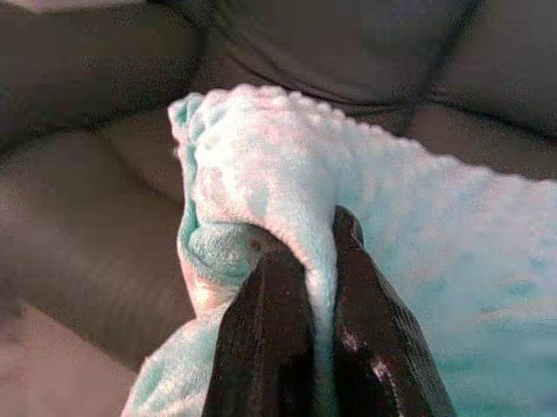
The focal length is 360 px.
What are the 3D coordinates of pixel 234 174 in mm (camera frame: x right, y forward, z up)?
(-13, 98, 10)

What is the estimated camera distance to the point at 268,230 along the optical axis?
83 millimetres

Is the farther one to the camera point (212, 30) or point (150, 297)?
point (212, 30)

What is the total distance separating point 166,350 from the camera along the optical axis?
91mm

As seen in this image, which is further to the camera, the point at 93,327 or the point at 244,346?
the point at 93,327

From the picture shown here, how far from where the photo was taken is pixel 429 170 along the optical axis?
0.149 metres

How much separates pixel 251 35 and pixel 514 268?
30.76 inches

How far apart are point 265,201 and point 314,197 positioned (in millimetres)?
13

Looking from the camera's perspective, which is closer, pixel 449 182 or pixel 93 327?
pixel 449 182

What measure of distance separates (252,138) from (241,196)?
3.0 centimetres

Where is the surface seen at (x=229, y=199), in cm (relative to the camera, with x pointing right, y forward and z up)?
(-1.4, 9.4, 0.3)

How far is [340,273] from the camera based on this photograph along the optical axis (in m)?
0.070

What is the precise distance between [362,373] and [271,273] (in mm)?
24

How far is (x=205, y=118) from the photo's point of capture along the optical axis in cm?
13.9

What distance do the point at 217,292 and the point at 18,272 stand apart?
0.496m

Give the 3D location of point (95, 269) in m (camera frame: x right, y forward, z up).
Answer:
(-0.248, 0.460, -0.078)

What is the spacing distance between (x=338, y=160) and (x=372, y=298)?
75mm

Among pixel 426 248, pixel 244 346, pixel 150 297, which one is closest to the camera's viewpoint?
pixel 244 346

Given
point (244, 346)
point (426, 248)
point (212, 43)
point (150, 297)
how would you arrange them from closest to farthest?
point (244, 346) < point (426, 248) < point (150, 297) < point (212, 43)

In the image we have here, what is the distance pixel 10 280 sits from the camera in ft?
1.568

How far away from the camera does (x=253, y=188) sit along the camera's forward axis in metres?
0.089

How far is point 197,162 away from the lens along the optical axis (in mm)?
119

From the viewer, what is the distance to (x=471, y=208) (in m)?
0.142
